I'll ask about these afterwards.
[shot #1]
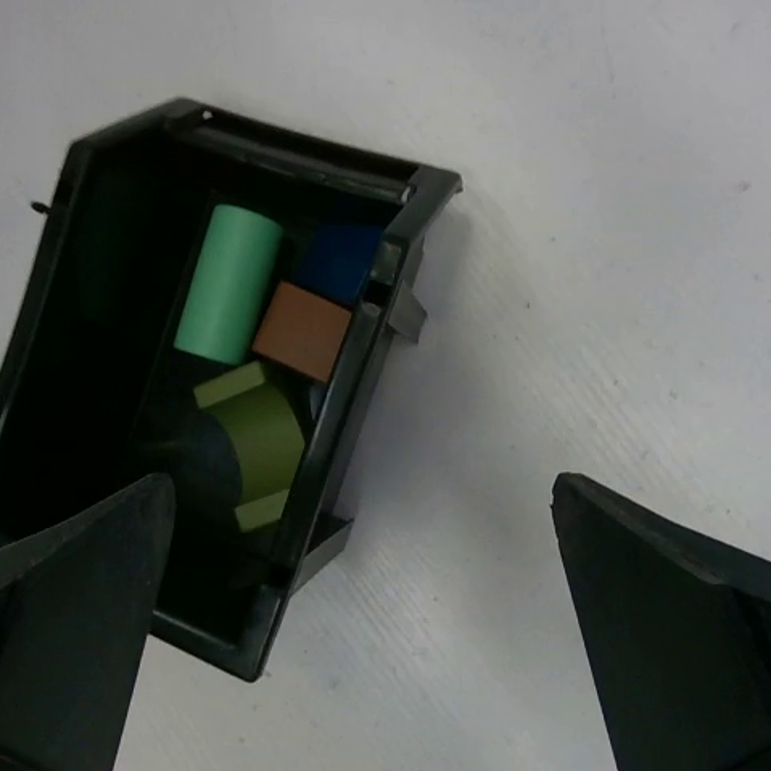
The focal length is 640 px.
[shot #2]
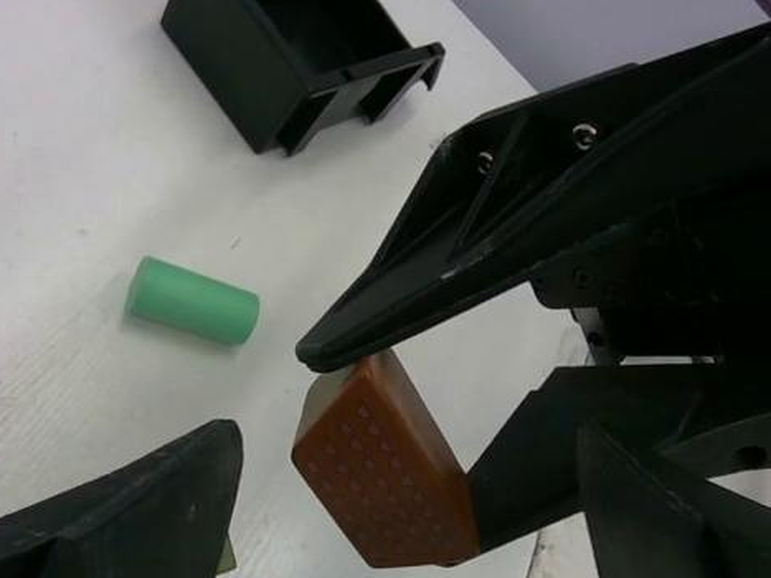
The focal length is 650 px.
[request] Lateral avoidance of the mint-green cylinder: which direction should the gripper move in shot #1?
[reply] right
